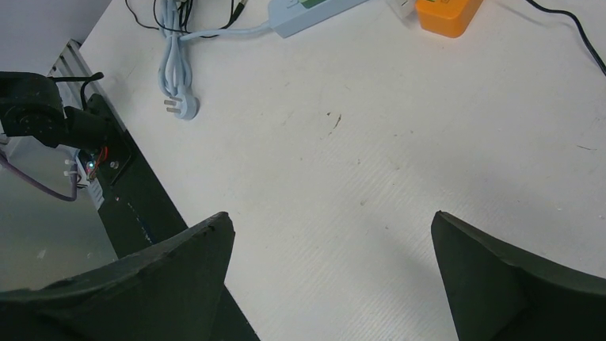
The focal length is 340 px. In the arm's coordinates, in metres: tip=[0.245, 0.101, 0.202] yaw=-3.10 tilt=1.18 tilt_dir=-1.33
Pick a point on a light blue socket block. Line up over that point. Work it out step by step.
Light blue socket block: pixel (292, 18)
Where the gripper would land: (422, 243)
Offset right in the picture ≈ -0.131 m
Offset up in the picture ≈ 0.268 m
Picture right, in the arm's axes = (cos(yaw), sin(yaw)) = (cos(-3.10), sin(-3.10)) = (-0.999, -0.042)
Picture up, in the arm's axes = (-sin(yaw), cos(yaw)) = (0.042, -0.999)
Move = offset right * picture right + offset up * picture up = -0.131 * (-0.999, -0.042) + 0.268 * (0.042, -0.999) = (0.142, -0.262) m
Goal = tip + move = (0.245, 0.101) + (0.142, -0.262) = (0.387, -0.161) m
Distance to move = sqrt(0.142^2 + (-0.262)^2) = 0.298 m
Lined up before the move (within 0.02 m)? 0.298 >= 0.02, so no
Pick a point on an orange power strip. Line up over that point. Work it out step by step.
Orange power strip: pixel (448, 2)
Where the gripper would land: (422, 243)
Offset right in the picture ≈ 0.046 m
Offset up in the picture ≈ 0.214 m
Picture right, in the arm's axes = (cos(yaw), sin(yaw)) = (cos(-3.10), sin(-3.10)) = (-0.999, -0.042)
Picture up, in the arm's axes = (-sin(yaw), cos(yaw)) = (0.042, -0.999)
Move = offset right * picture right + offset up * picture up = 0.046 * (-0.999, -0.042) + 0.214 * (0.042, -0.999) = (-0.037, -0.216) m
Goal = tip + move = (0.245, 0.101) + (-0.037, -0.216) = (0.208, -0.115) m
Distance to move = sqrt((-0.037)^2 + (-0.216)^2) = 0.219 m
Lined up before the move (within 0.02 m)? 0.219 >= 0.02, so no
